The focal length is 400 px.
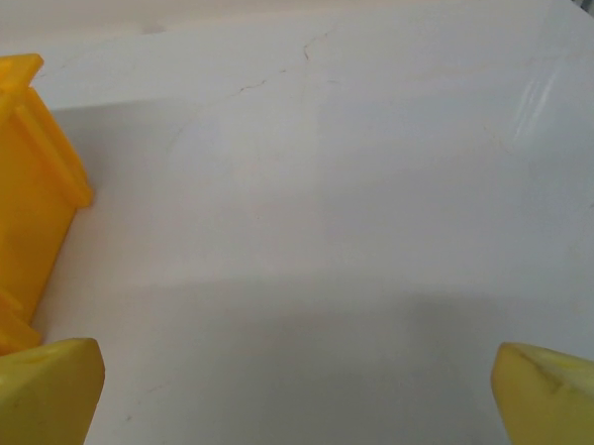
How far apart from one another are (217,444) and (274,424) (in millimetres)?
22

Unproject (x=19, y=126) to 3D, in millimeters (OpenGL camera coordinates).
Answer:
(-127, 44, -179)

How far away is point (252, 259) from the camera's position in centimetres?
19.8

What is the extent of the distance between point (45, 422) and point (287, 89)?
26.2 centimetres

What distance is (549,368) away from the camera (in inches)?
3.05

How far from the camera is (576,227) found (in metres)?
0.195

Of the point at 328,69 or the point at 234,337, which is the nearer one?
the point at 234,337

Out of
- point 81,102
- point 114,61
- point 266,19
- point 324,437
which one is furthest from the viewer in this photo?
point 266,19

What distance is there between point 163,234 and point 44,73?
0.242 m

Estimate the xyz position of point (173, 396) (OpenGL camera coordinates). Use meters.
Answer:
(-0.050, -0.070, -0.158)

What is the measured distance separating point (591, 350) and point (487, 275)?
4.7 centimetres

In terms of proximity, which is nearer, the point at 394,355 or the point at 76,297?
the point at 394,355

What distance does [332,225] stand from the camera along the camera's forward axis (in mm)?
208

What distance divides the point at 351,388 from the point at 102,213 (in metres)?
0.167

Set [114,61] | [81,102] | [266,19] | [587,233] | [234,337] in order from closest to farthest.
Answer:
1. [234,337]
2. [587,233]
3. [81,102]
4. [114,61]
5. [266,19]

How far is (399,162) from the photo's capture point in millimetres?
234

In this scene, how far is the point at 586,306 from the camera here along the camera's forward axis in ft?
0.555

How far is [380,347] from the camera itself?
165 mm

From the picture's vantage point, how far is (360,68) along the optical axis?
0.306 m

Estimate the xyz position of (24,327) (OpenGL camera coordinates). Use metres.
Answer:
(-0.109, -0.042, -0.157)

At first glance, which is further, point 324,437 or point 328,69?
point 328,69

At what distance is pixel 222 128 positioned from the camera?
27.0cm

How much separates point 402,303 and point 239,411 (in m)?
0.082
